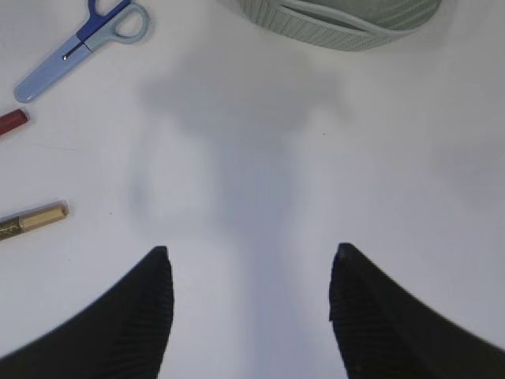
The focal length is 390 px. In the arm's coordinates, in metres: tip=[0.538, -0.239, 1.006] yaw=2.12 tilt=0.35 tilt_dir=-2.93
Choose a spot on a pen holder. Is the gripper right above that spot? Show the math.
Pen holder: at (348, 25)
Going straight down, the gripper lands at: (216, 180)
Gap right in the picture: about 0.087 m
Gap up in the picture: about 0.111 m
Picture right, in the arm's axes = (cos(yaw), sin(yaw)) = (cos(2.12), sin(2.12)) = (-0.522, 0.853)
Picture up, in the arm's axes = (-sin(yaw), cos(yaw)) = (-0.853, -0.522)
Move = gap right * picture right + gap up * picture up = 0.087 * (-0.522, 0.853) + 0.111 * (-0.853, -0.522) = (-0.140, 0.016) m
Target = tip + move = (0.538, -0.239) + (-0.140, 0.016) = (0.398, -0.223) m
Distance to move = sqrt((-0.140)^2 + 0.016^2) = 0.141 m
Lined up (within 0.02 m)? 0.141 >= 0.02, so no
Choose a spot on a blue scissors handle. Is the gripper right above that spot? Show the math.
Blue scissors handle: at (97, 20)
Going straight down, the gripper lands at: (216, 180)
Gap right in the picture: about -0.092 m
Gap up in the picture: about 0.130 m
Picture right, in the arm's axes = (cos(yaw), sin(yaw)) = (cos(2.12), sin(2.12)) = (-0.522, 0.853)
Picture up, in the arm's axes = (-sin(yaw), cos(yaw)) = (-0.853, -0.522)
Move = gap right * picture right + gap up * picture up = -0.092 * (-0.522, 0.853) + 0.130 * (-0.853, -0.522) = (-0.063, -0.146) m
Target = tip + move = (0.538, -0.239) + (-0.063, -0.146) = (0.475, -0.385) m
Distance to move = sqrt((-0.063)^2 + (-0.146)^2) = 0.159 m
Lined up (within 0.02 m)? 0.159 >= 0.02, so no
